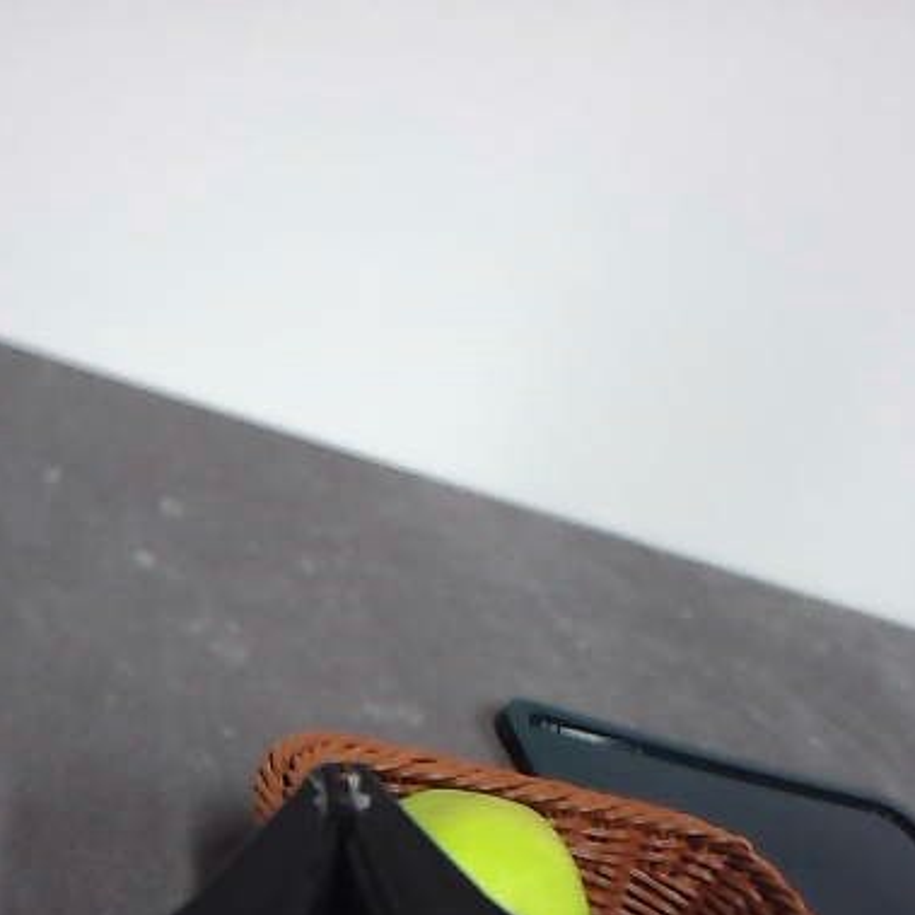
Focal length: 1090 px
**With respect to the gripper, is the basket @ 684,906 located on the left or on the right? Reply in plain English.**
Confirmed: right.

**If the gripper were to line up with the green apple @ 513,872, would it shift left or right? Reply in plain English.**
Right, I think.

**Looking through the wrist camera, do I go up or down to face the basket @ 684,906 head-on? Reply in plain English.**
Shift down, then it points at the basket @ 684,906.

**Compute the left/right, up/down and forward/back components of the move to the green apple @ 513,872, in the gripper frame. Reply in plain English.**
The hand-frame displacement from the fingertips to the green apple @ 513,872 is 4.5 cm to the right, 10.0 cm down and 12.7 cm forward.

